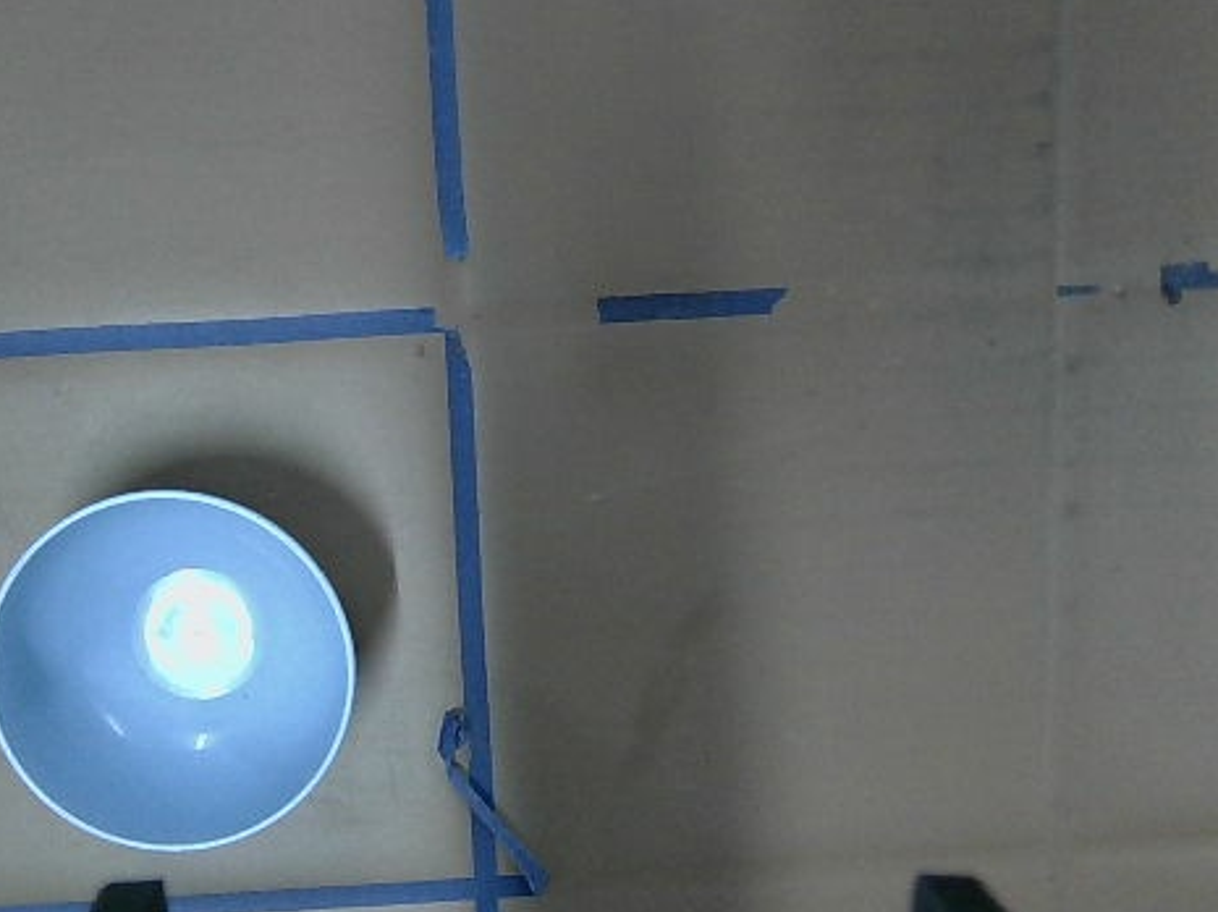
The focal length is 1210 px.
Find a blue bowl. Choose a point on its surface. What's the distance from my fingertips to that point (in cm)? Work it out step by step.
Where the fingertips would meet: pixel (546, 891), depth ≈ 16.0 cm
Blue bowl: pixel (168, 640), depth ≈ 48.7 cm
Ahead = object depth - fingertip depth = 48.7 - 16.0 = 32.7 cm
Right of the fingertips ≈ -12.6 cm
Down from the fingertips ≈ 1.7 cm
Straight-line distance = √(ahead² + right² + down²) = √(32.7² + (-12.6)² + 1.7²) = 35.1 cm
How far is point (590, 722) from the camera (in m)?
0.496
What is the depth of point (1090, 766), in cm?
50.1
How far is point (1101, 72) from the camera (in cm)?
46.1
